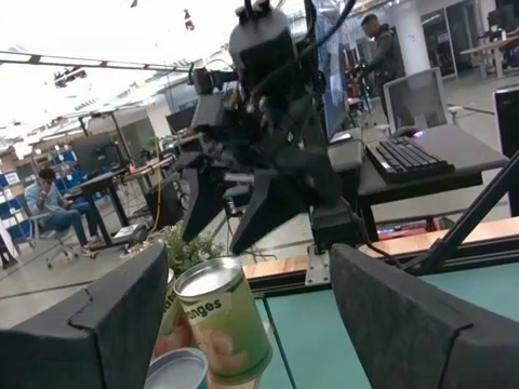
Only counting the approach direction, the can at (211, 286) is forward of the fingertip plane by 17 cm.
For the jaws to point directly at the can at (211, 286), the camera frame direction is down.
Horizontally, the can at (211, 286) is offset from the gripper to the left.
